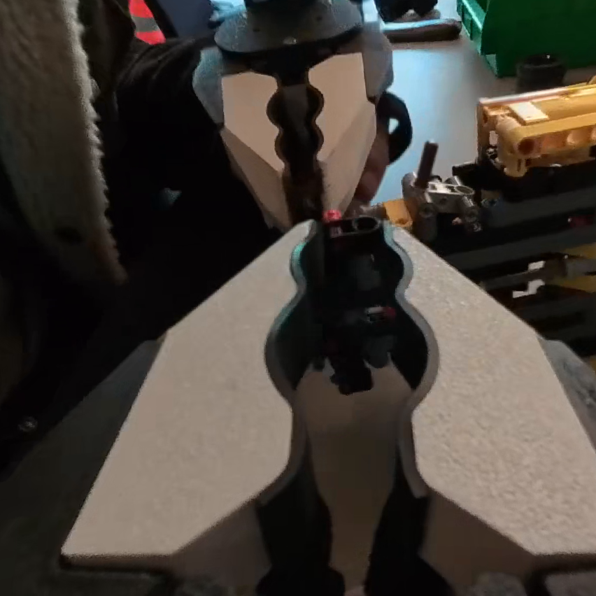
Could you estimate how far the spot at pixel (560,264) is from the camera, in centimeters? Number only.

20

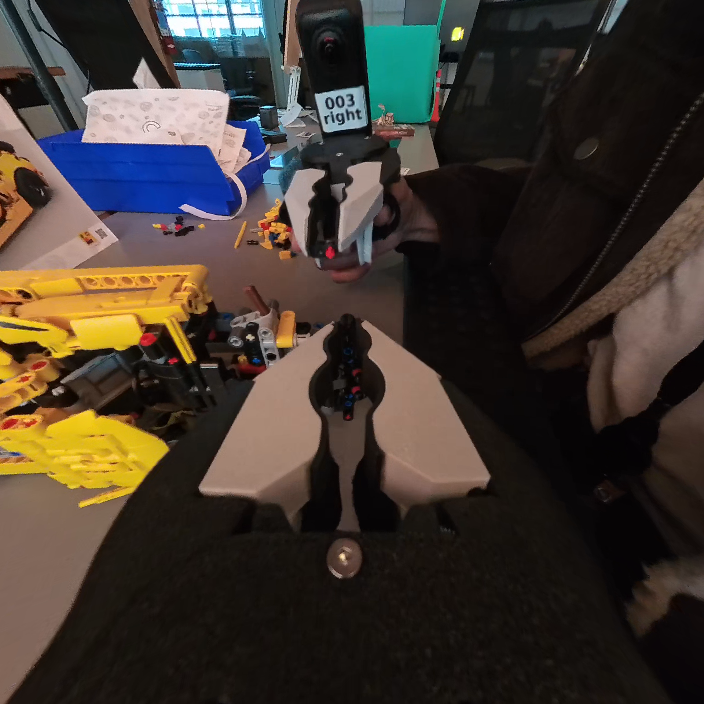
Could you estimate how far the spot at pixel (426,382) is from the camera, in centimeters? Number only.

9

